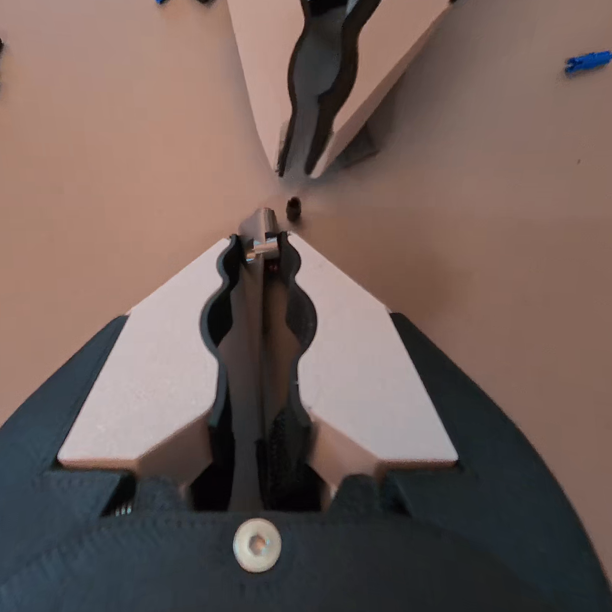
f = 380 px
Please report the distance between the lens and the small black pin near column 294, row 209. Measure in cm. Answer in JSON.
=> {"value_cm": 14.8}
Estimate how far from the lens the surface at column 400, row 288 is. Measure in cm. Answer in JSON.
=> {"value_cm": 15.5}
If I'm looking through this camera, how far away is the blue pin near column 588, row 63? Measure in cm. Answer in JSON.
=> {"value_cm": 15.7}
